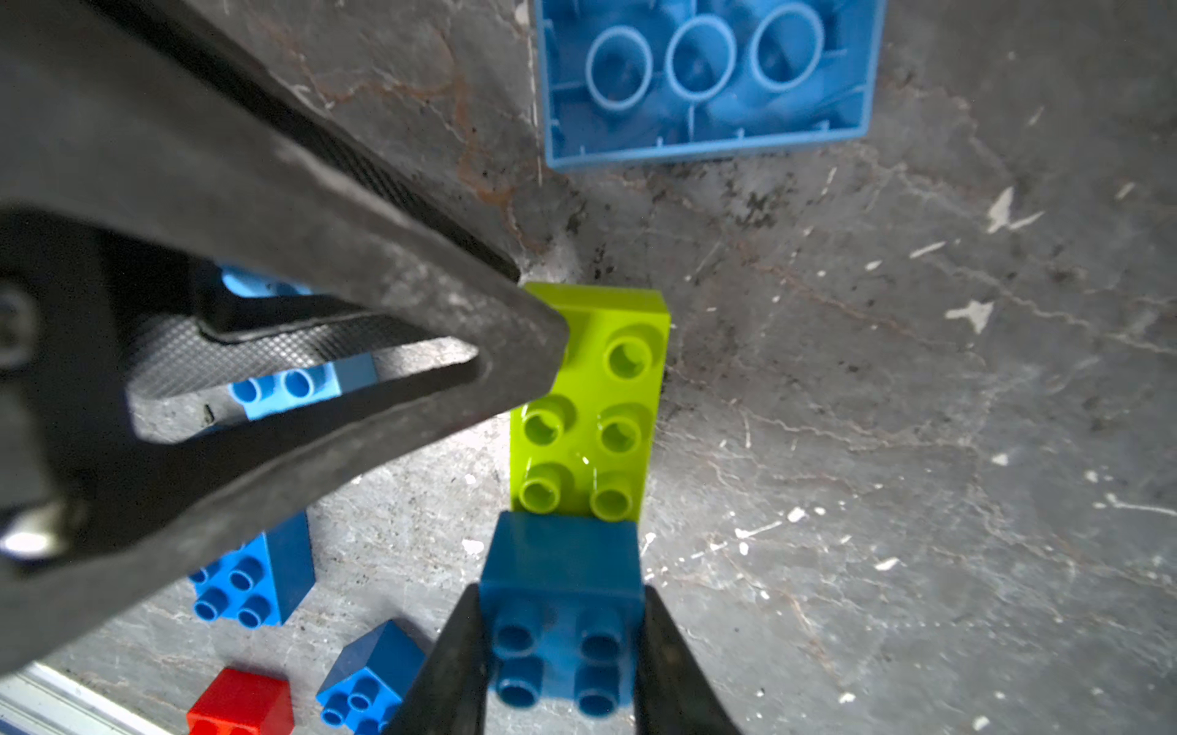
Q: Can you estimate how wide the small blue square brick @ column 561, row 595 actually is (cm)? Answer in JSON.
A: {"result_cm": 3.1}
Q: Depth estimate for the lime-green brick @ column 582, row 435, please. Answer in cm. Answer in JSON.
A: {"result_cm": 8.8}
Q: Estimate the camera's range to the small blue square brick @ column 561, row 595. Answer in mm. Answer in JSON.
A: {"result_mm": 78}
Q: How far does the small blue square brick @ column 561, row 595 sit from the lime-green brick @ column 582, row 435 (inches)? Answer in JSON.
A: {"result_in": 1.1}
